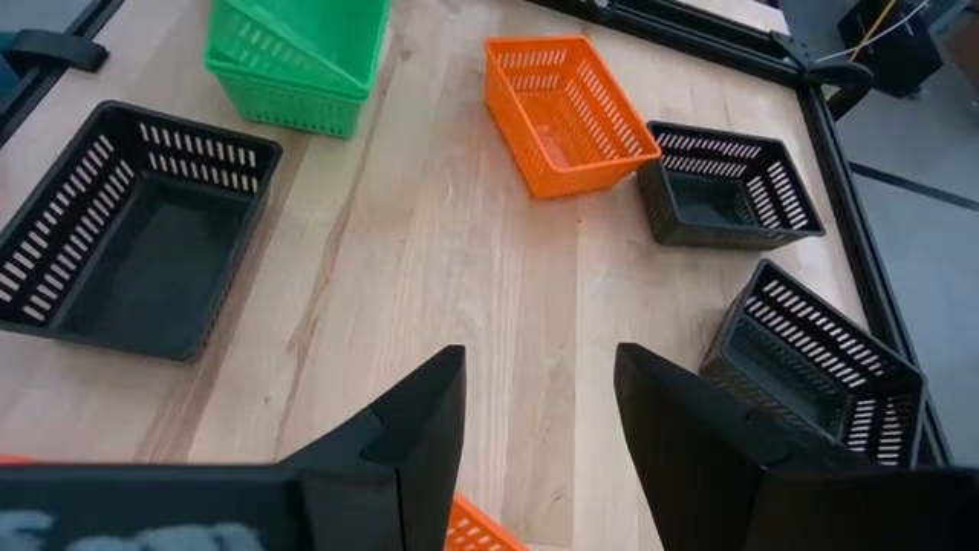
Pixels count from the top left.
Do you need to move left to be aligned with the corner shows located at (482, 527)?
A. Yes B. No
A.
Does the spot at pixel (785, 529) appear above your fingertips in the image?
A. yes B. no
B.
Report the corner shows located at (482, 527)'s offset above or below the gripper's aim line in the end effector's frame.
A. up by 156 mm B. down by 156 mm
B.
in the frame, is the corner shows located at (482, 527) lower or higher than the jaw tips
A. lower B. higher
A.
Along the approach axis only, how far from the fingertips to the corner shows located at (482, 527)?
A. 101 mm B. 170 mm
A.
